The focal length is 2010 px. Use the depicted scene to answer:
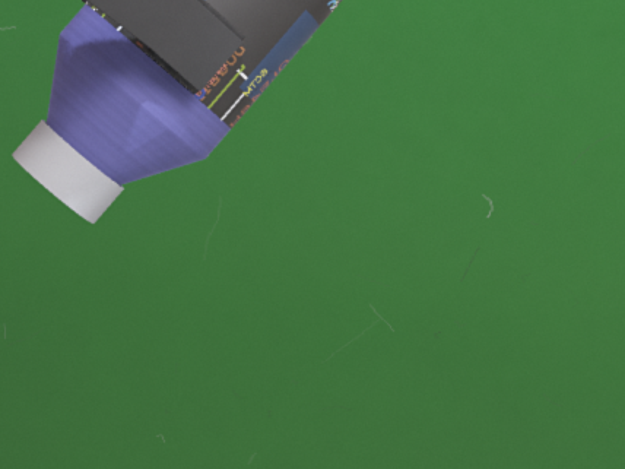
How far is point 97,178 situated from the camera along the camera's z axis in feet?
1.83

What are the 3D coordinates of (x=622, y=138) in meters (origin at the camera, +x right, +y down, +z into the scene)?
(0.139, -0.043, 0.897)

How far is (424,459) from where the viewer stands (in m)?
1.00

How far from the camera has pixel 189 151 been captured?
558 millimetres

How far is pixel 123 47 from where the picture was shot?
0.55 meters

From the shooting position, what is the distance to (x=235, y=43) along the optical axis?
0.54 m

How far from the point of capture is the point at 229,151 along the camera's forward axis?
936 mm

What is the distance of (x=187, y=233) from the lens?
0.96 metres

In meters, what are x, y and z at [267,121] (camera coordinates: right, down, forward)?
(-0.020, -0.052, 0.925)

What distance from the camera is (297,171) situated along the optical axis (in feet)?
3.07

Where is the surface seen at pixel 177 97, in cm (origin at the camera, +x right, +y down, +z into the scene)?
(-3.7, -3.7, 54.6)

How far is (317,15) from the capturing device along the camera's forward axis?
561 mm
